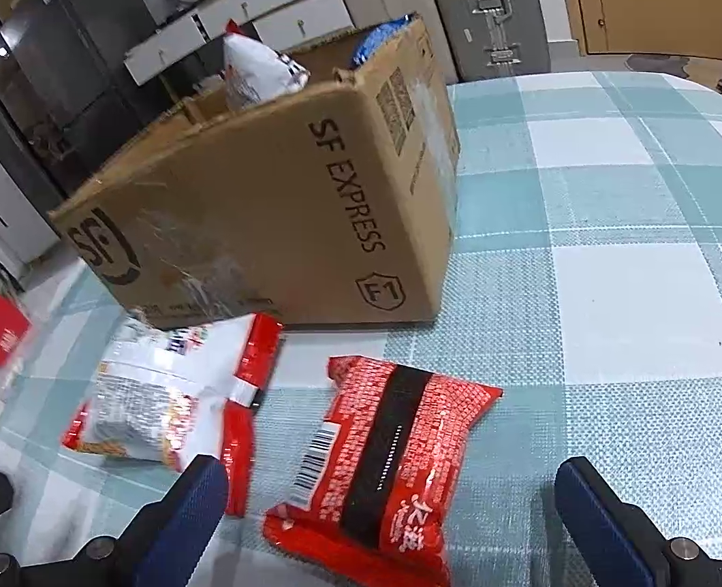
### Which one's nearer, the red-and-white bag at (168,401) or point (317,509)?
Point (317,509).

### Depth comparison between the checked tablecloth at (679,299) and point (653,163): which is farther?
Point (653,163).

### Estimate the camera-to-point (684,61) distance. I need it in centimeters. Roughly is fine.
134 cm.

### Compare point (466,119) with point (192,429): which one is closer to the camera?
Point (192,429).

